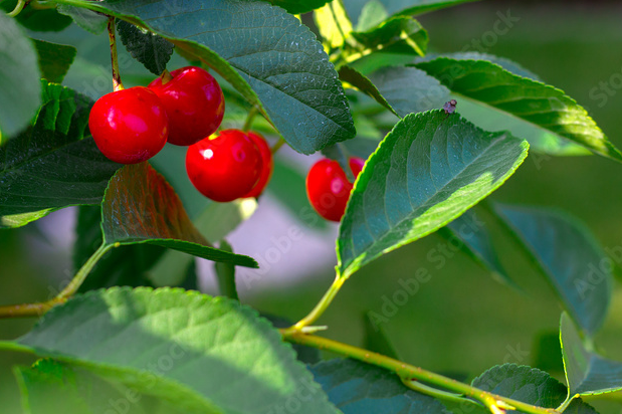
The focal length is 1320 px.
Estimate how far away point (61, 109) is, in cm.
36.2
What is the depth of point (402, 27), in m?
0.389
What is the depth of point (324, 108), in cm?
34.1
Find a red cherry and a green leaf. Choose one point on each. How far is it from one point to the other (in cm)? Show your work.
Red cherry: at (190, 105), depth ≈ 36.4 cm
Green leaf: at (252, 58), depth ≈ 33.7 cm
Offset across the image ≈ 2.3 cm
Depth offset = 36.4 − 33.7 = 2.7 cm
Straight-line distance = √(offset across the image² + depth offset²) = √(2.3² + 2.7²) = 3.5 cm
